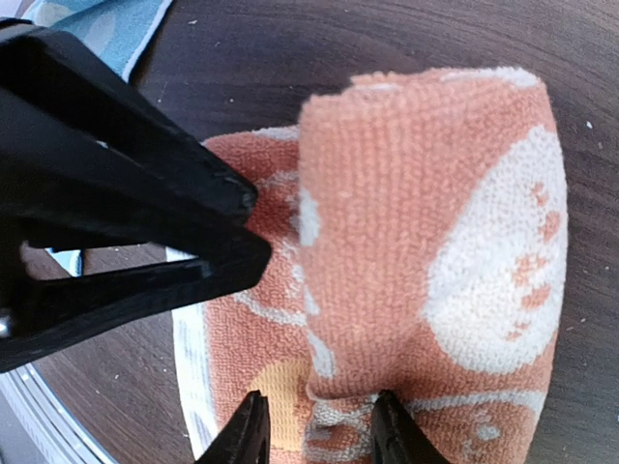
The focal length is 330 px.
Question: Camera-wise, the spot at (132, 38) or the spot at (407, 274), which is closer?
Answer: spot at (407, 274)

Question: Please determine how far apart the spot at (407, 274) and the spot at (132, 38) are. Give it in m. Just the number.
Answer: 0.196

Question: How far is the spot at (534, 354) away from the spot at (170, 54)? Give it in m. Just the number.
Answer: 0.195

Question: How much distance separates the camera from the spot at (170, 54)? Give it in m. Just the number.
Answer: 0.142

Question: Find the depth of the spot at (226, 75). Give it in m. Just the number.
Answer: 0.129

